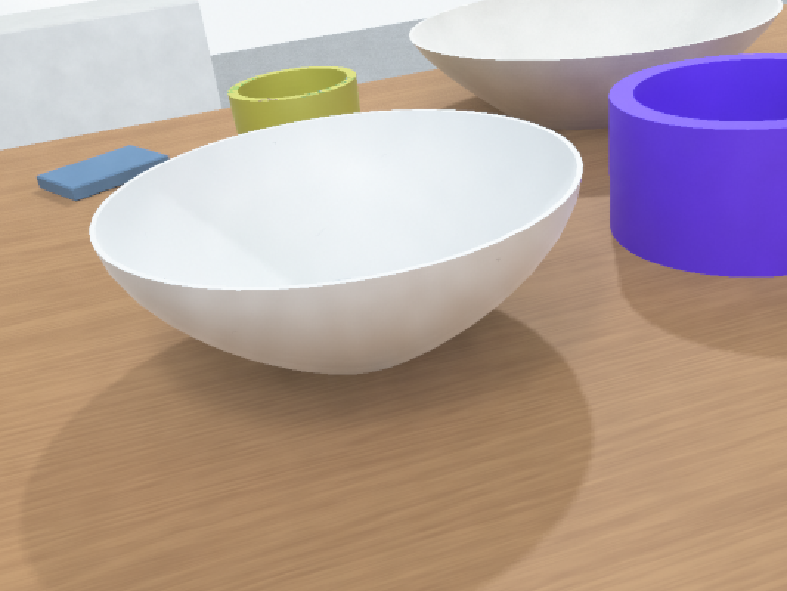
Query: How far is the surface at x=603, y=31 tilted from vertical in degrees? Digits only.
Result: 48
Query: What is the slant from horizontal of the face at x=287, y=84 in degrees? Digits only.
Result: 89
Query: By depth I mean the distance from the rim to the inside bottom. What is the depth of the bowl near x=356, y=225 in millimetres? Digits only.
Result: 45
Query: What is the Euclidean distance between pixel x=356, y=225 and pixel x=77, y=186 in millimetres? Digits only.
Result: 178
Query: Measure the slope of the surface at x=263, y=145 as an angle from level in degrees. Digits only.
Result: 77
